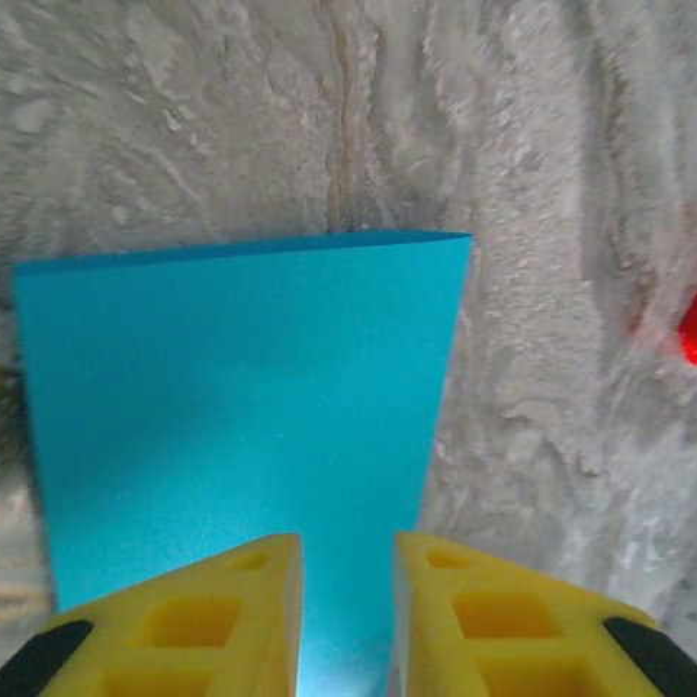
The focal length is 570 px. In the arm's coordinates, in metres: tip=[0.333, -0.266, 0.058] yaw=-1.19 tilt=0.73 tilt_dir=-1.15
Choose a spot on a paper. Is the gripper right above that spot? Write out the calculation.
Paper: pixel (228, 395)
Spot straight below the gripper: (243, 479)
Error right in the picture: about -0.003 m
Error up in the picture: about 0.020 m
Picture right, in the arm's axes = (cos(yaw), sin(yaw)) = (cos(-1.19), sin(-1.19)) = (0.372, -0.928)
Picture up, in the arm's axes = (-sin(yaw), cos(yaw)) = (0.928, 0.372)
Move = error right * picture right + error up * picture up = -0.003 * (0.372, -0.928) + 0.020 * (0.928, 0.372) = (0.017, 0.010) m
Goal = tip + move = (0.333, -0.266) + (0.017, 0.010) = (0.350, -0.256) m
Length of the move = sqrt(0.017^2 + 0.010^2) = 0.01972 m
Lined up (within 0.02 m)? 0.01972 < 0.02, so yes
